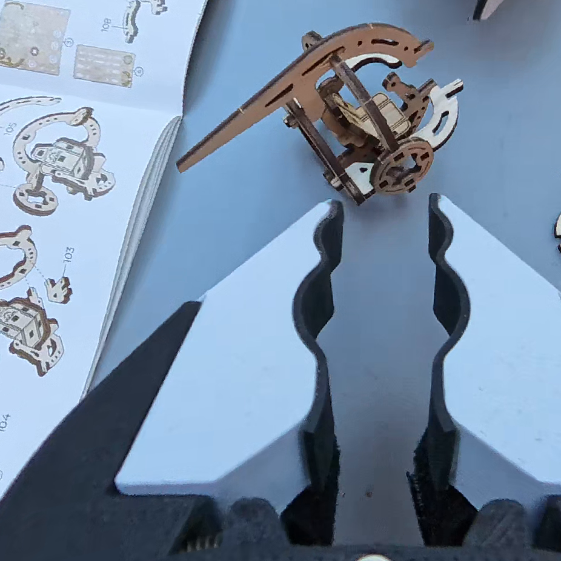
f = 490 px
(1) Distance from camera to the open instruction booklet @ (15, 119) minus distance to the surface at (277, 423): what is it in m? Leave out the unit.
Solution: 0.130
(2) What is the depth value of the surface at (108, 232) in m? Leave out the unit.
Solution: 0.187
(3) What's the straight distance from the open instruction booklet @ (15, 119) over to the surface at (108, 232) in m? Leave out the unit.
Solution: 0.060
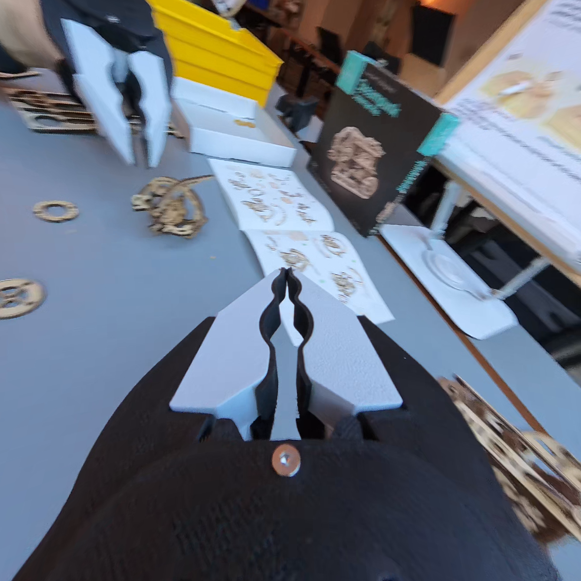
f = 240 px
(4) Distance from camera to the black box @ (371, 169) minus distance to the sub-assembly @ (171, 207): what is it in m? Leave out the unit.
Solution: 0.123
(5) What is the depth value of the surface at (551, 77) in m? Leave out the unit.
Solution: 0.257
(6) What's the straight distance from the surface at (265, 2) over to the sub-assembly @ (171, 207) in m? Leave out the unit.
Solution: 4.446
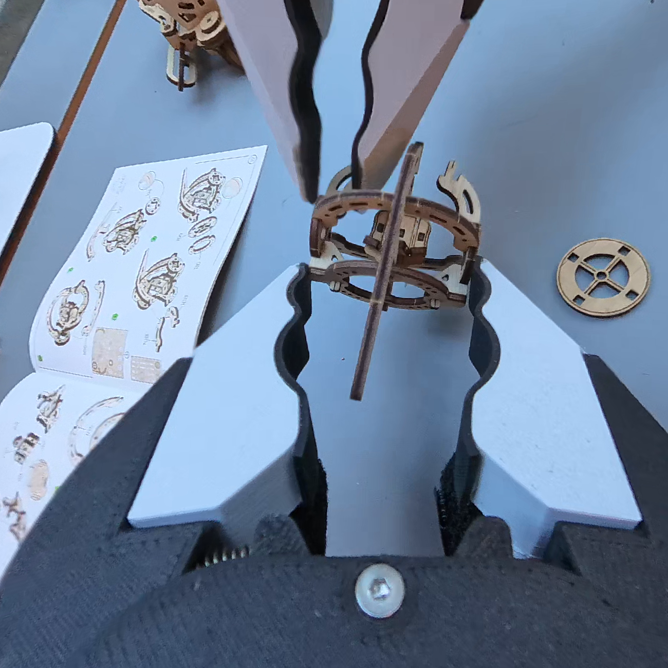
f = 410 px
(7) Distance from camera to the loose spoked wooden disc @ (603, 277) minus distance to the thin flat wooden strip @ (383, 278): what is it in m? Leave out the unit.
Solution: 0.025
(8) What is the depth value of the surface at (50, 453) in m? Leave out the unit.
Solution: 0.249
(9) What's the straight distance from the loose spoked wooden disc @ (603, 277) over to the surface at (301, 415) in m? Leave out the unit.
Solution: 0.121
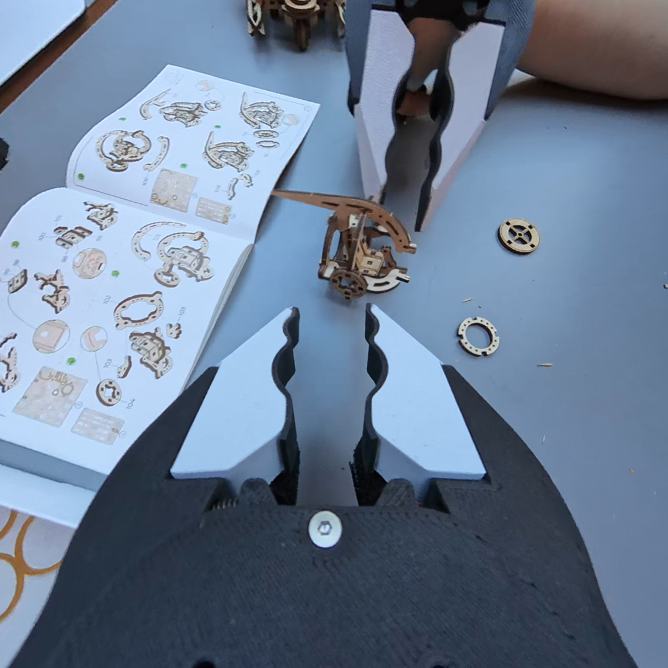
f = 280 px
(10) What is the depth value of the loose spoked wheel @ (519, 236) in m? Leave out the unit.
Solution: 0.204
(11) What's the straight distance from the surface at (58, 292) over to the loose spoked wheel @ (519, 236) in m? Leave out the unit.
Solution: 0.305
